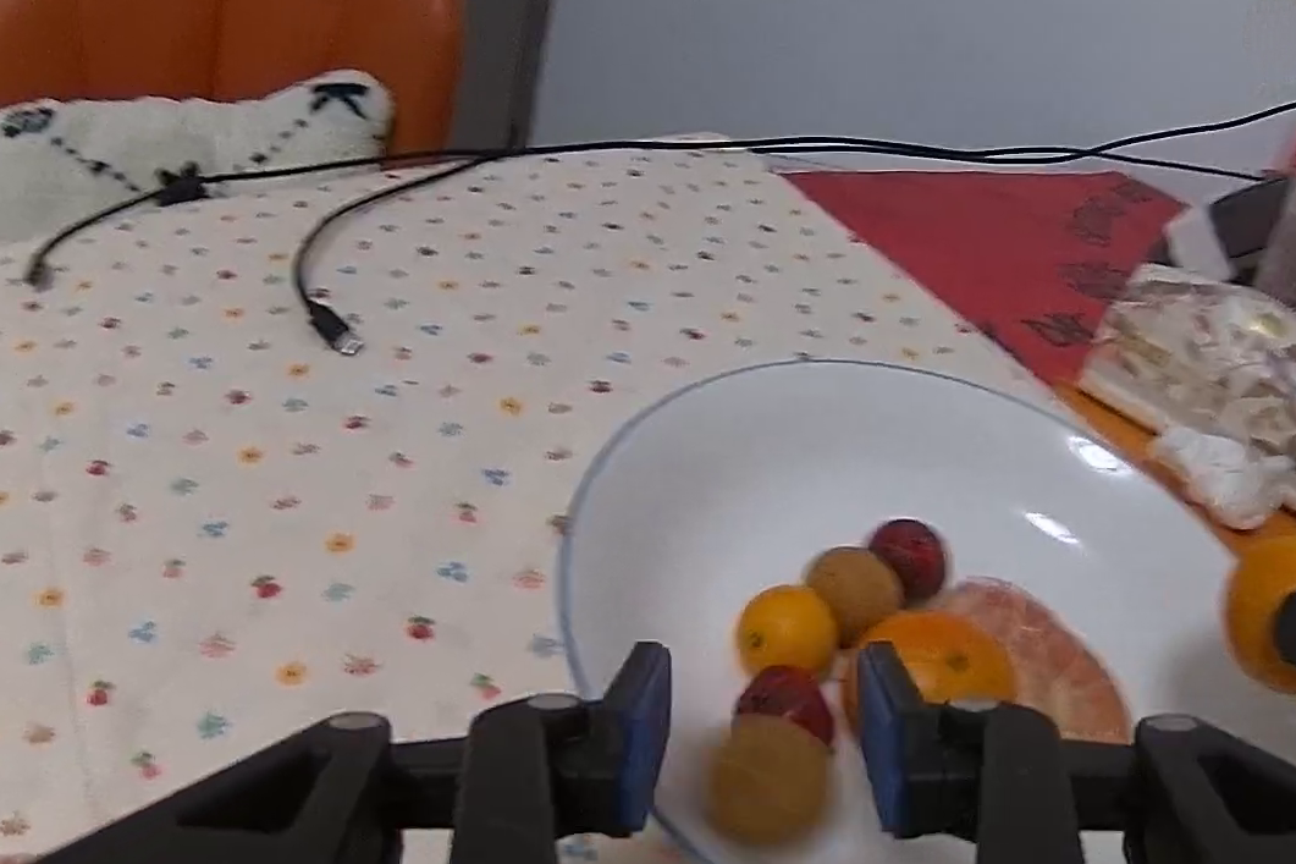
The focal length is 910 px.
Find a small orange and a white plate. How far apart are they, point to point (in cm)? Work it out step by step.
Small orange: at (789, 627), depth ~ 21.6 cm
White plate: at (762, 467), depth ~ 26.9 cm
Difference across the image ~ 3.8 cm
Depth difference = 26.9 - 21.6 = 5.3 cm
Straight-line distance = sqrt(difference across the image**2 + depth difference**2) = sqrt(3.8**2 + 5.3**2) = 6.5 cm
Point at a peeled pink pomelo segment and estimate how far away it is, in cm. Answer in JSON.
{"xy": [1060, 677], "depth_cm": 22.6}
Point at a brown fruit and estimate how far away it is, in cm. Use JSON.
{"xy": [768, 771], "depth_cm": 17.0}
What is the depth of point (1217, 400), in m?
0.37
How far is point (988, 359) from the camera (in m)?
0.39
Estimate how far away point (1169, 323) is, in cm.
37.6
